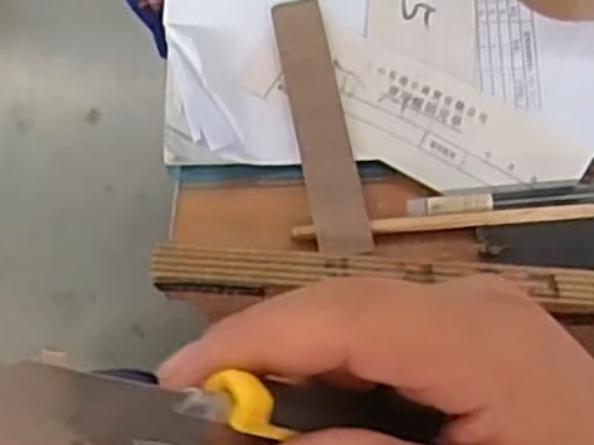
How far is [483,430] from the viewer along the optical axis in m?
0.19

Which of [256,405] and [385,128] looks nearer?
[256,405]

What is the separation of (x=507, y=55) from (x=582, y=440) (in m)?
0.31

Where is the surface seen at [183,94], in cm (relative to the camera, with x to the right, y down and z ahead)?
(-6.2, -7.0, 45.7)

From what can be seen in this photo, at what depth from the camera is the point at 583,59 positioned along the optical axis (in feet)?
1.51

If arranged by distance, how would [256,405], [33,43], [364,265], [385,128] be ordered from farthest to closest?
[33,43] > [385,128] > [364,265] > [256,405]

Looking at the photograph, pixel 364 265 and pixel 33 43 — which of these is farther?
pixel 33 43

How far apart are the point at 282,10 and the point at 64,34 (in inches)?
51.01

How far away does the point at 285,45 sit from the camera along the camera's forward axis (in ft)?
1.54

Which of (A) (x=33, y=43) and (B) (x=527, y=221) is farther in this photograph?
(A) (x=33, y=43)

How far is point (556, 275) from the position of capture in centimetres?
40.1

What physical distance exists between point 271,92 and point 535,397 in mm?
308

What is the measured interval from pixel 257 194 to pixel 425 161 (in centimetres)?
9.2

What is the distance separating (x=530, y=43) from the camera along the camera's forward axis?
18.39 inches

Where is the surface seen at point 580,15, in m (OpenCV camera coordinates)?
(0.159, -0.116, 0.466)

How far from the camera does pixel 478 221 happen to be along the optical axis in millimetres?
433

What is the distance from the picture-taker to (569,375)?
0.19 m

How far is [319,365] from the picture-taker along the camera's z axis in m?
0.18

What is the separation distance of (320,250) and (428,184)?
0.07m

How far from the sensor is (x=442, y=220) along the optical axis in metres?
0.43

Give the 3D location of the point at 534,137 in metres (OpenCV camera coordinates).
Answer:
(0.127, -0.046, 0.447)

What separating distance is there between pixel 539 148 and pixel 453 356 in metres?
0.29

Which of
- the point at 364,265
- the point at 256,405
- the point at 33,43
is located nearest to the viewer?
the point at 256,405
